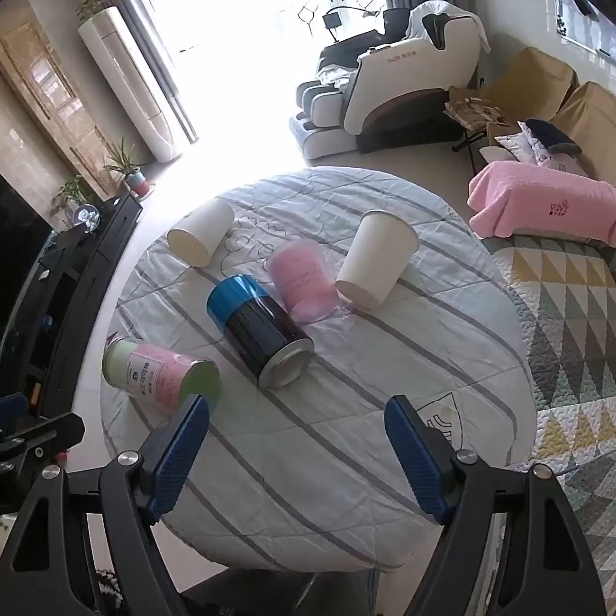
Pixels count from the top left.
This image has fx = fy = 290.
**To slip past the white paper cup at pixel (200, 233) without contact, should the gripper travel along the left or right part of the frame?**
Right

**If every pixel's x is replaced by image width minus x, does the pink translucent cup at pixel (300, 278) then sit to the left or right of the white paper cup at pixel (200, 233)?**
Left

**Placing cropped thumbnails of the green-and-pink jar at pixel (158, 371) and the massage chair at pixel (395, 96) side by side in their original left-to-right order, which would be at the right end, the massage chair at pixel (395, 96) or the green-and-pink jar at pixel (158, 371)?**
The massage chair

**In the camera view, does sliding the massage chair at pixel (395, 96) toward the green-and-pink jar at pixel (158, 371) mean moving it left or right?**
Left

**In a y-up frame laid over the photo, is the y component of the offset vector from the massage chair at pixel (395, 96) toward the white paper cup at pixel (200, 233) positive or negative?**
Negative

